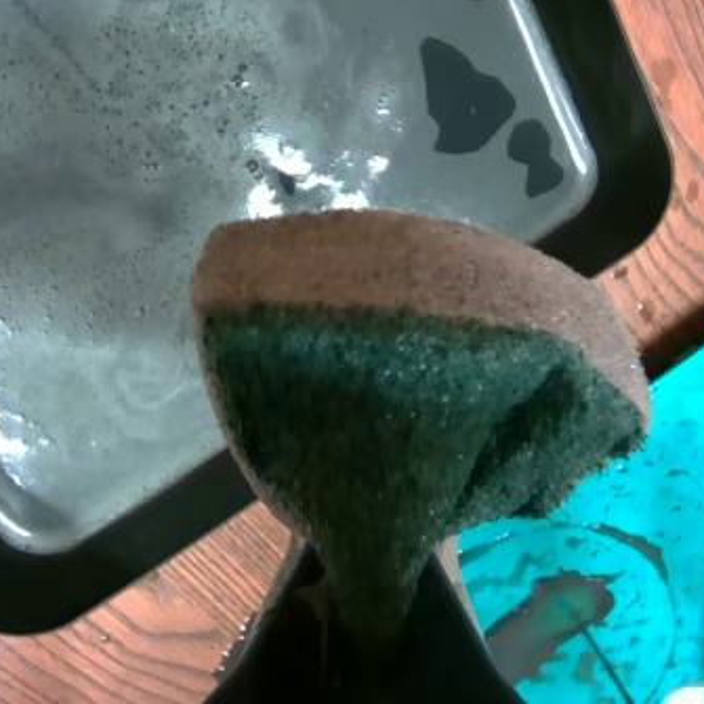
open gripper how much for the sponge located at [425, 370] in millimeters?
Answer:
44 mm
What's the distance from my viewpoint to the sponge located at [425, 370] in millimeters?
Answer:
68 mm
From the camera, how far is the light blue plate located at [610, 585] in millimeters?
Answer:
322 mm
